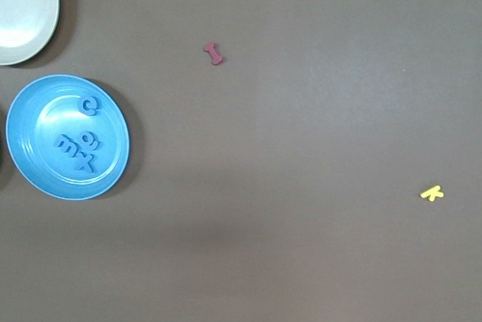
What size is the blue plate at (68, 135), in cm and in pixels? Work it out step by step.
Physical size ≈ 19.4 cm
Edges: (68, 75), (68, 198)
Apparent size = 198 − 75 = 123 px
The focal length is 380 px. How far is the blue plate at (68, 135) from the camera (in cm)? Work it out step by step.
Distance = focal length × physical size ÷ apparent size = 380 × 19.4 ÷ 123 = 59.9 cm
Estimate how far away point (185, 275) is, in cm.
66.2
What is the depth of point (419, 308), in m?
0.67
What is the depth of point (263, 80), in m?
0.58
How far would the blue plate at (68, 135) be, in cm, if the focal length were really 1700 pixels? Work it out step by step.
Distance = focal length × physical size ÷ apparent size = 1700 × 19.4 ÷ 123 = 268.1 cm
